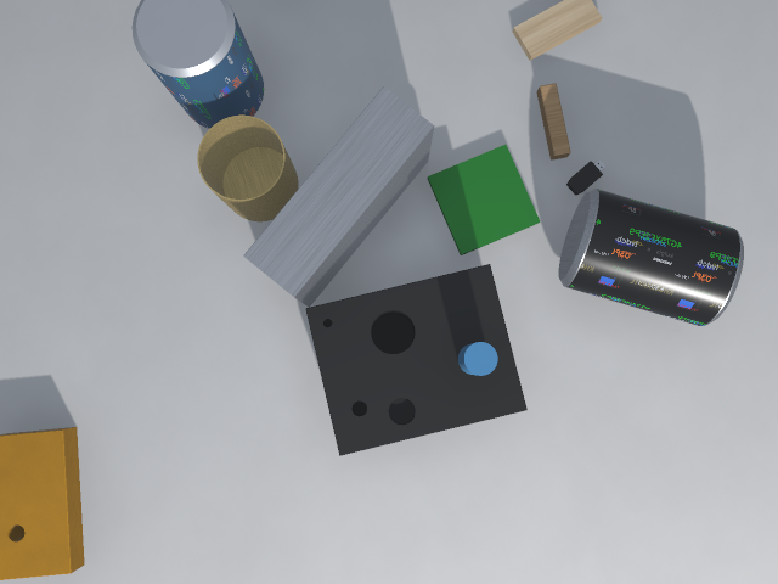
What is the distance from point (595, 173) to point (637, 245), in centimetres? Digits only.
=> 9.3
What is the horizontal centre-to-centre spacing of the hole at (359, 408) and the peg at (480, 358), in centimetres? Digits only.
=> 8.5
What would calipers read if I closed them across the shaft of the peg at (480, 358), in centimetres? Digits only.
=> 2.1
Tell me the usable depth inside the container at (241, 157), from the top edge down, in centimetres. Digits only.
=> 7.4
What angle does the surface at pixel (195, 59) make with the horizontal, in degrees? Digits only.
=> 1
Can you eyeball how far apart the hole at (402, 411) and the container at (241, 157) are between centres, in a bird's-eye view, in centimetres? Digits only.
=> 20.3
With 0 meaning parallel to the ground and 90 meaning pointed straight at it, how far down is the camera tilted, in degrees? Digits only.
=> 85
